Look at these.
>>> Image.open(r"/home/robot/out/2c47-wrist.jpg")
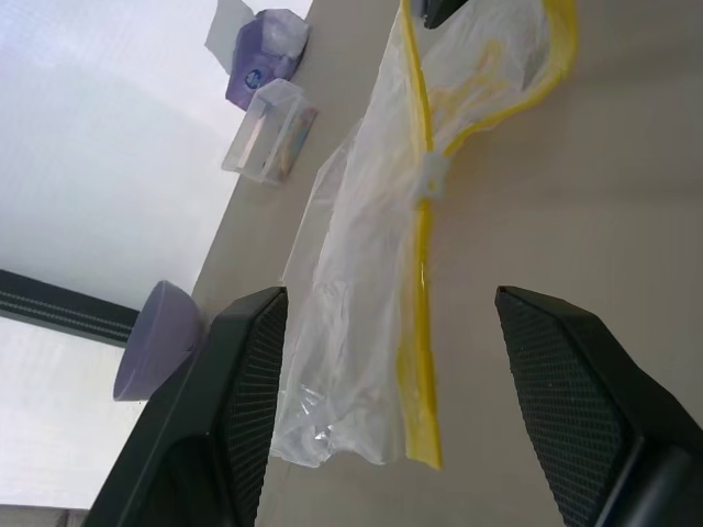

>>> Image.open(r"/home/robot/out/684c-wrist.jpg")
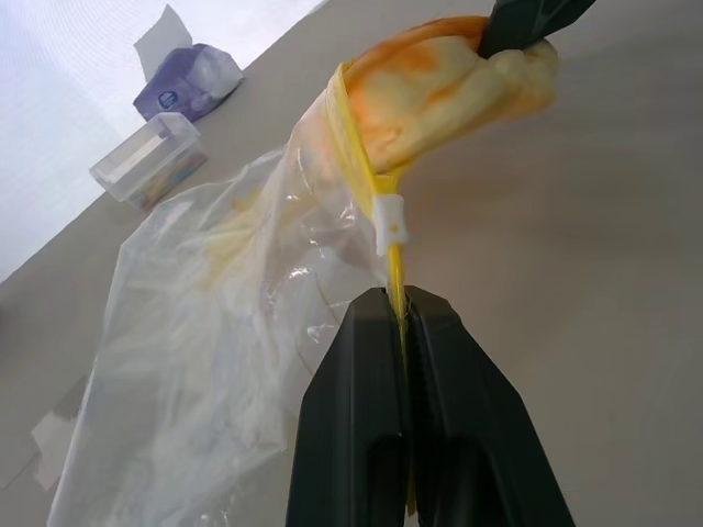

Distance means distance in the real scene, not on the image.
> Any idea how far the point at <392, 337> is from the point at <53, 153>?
0.815m
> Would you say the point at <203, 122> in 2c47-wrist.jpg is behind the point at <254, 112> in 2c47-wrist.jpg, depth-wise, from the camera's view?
yep
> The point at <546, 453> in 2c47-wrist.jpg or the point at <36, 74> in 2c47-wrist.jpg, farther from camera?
the point at <36, 74> in 2c47-wrist.jpg
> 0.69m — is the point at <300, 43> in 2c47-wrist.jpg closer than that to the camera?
yep
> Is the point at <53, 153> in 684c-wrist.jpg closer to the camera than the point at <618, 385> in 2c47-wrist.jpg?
nope
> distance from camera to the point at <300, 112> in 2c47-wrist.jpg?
0.412m
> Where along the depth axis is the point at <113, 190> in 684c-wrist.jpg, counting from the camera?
0.397m
